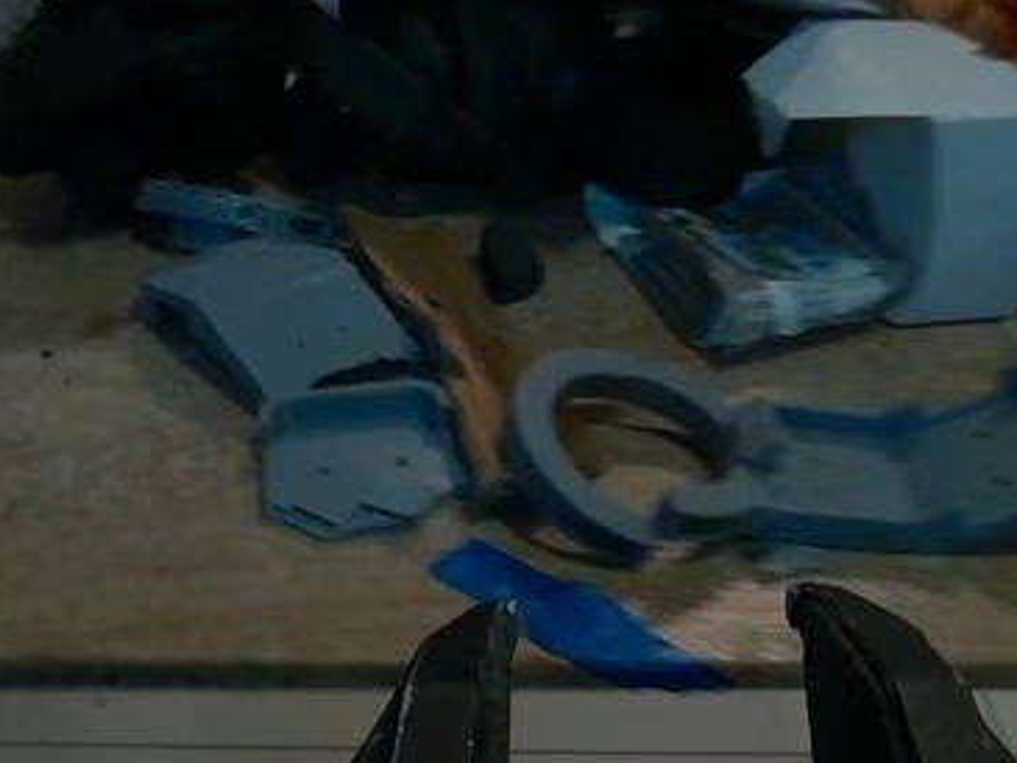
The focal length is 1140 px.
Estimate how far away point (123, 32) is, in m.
0.317
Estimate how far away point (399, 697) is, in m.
0.089
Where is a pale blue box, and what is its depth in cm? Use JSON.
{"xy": [909, 160], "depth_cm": 31.5}
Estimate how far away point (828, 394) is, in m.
0.302
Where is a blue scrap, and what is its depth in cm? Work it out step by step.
Location: (558, 611)
Edge pixels: (439, 555), (708, 689)
Size in pixels = √((708 − 439)² + (689 − 555)²) = 301 px
Actual size ≈ 6.4 cm
Distance = focal length × actual size ÷ size in pixels = 1140 × 6.4 ÷ 301 = 24.2 cm
